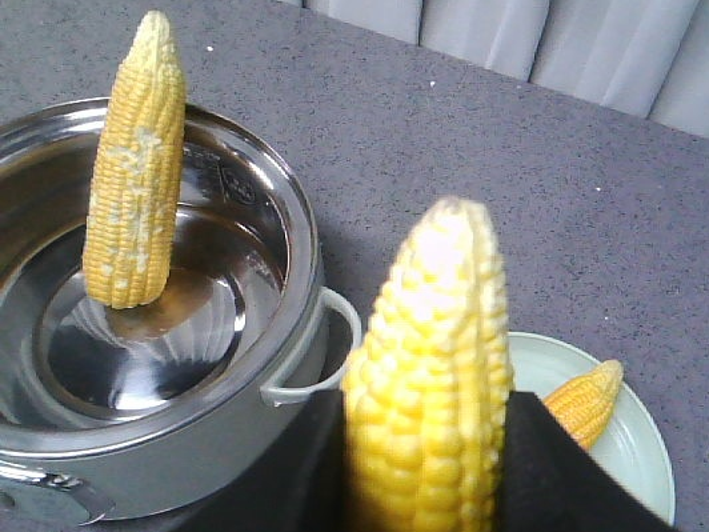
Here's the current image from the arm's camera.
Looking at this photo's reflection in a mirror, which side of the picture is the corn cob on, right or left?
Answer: right
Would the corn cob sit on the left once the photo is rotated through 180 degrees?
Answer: no
